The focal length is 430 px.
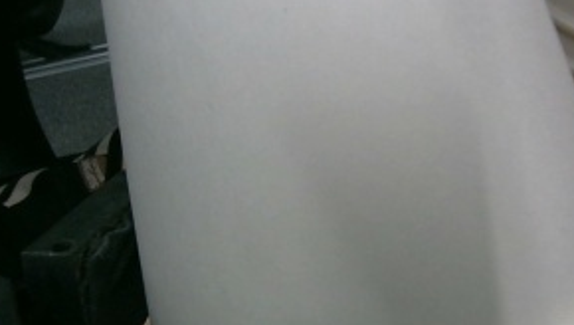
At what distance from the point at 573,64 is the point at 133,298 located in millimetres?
135

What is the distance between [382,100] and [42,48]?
61.07 inches

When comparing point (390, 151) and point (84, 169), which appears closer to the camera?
point (390, 151)

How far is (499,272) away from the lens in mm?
53

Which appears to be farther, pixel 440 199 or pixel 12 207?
pixel 12 207

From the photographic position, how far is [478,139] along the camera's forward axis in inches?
2.12

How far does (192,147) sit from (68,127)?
1230 millimetres

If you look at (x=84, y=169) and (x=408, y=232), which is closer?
(x=408, y=232)

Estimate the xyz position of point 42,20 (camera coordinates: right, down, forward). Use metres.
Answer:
(-0.210, -0.122, 0.386)

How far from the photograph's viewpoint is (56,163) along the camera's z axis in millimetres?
353

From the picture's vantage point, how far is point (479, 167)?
0.054 meters

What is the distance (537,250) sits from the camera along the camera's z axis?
0.053m

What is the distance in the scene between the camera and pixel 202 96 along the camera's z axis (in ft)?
0.192

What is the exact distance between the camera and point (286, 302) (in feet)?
0.182

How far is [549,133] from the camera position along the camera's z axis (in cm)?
5.7

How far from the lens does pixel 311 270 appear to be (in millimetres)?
55

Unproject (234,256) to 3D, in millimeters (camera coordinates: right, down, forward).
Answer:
(-7, 12, 57)

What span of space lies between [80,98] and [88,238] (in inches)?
50.64

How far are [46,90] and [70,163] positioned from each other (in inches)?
42.03

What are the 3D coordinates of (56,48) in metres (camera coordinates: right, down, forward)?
(-0.697, -0.347, 1.361)

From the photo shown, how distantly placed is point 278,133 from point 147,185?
23 mm
